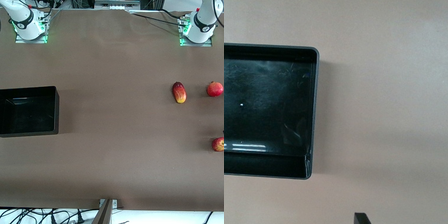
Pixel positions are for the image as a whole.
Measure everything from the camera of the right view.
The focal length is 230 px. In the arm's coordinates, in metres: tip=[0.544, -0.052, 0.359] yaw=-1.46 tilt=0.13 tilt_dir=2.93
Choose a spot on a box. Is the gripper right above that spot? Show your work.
Box: at (226, 107)
Going straight down, the gripper lands at: (304, 123)
Error right in the image ≈ -0.175 m
Error up in the image ≈ 0.036 m
Image right, in the arm's axes = (cos(yaw), sin(yaw)) = (cos(-1.46), sin(-1.46)) = (0.111, -0.994)
Image up, in the arm's axes = (-sin(yaw), cos(yaw)) = (0.994, 0.111)
Move = error right × image right + error up × image up = -0.175 × (0.111, -0.994) + 0.036 × (0.994, 0.111) = (0.016, 0.178) m
Target = tip + move = (0.544, -0.052) + (0.016, 0.178) = (0.560, 0.126) m
Length of the move = √(0.016² + 0.178²) = 0.179 m
Lined up (within 0.02 m)? 0.179 ≥ 0.02, so no
